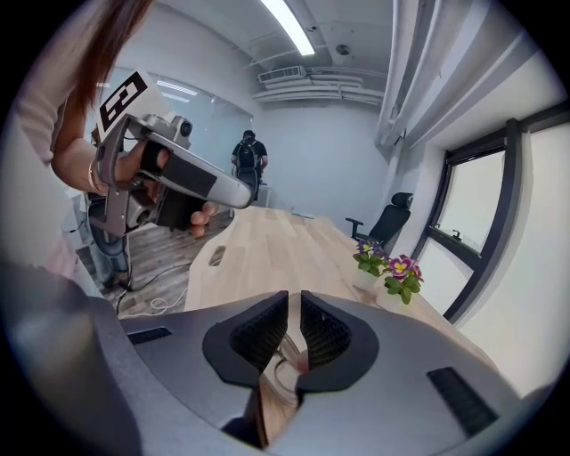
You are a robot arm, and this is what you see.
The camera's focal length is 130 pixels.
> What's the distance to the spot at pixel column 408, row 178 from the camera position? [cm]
The depth is 134.7 cm.
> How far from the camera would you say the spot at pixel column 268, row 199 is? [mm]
Estimated at 2948 mm.
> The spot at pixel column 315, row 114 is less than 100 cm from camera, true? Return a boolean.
false
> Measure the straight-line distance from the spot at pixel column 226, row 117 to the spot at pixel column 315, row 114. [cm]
I get 179.7 cm.
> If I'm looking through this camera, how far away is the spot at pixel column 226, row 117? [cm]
Maybe 213.5 cm.
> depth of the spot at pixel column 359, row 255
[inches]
Looks like 13.4 in.
